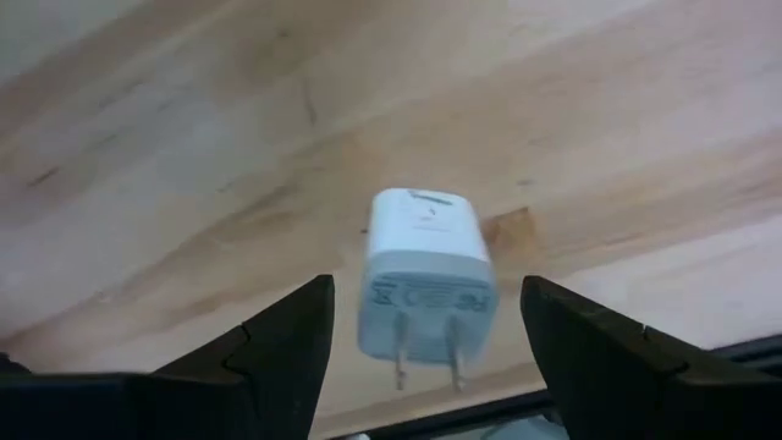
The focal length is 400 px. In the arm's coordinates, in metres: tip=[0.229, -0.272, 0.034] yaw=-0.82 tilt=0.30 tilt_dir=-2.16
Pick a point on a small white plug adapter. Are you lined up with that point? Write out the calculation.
Small white plug adapter: pixel (425, 275)
Spot straight below the gripper: (431, 292)
Offset right in the picture ≈ -0.004 m
Offset up in the picture ≈ 0.018 m
Picture right, in the arm's axes = (cos(yaw), sin(yaw)) = (cos(-0.82), sin(-0.82)) = (0.682, -0.731)
Picture up, in the arm's axes = (-sin(yaw), cos(yaw)) = (0.731, 0.682)
Move = offset right · picture right + offset up · picture up = -0.004 · (0.682, -0.731) + 0.018 · (0.731, 0.682) = (0.010, 0.015) m
New position = tip + move = (0.229, -0.272) + (0.010, 0.015) = (0.239, -0.257) m
Length of the move = √(0.010² + 0.015²) = 0.018 m
Lined up (within 0.02 m)? 0.018 < 0.02, so yes
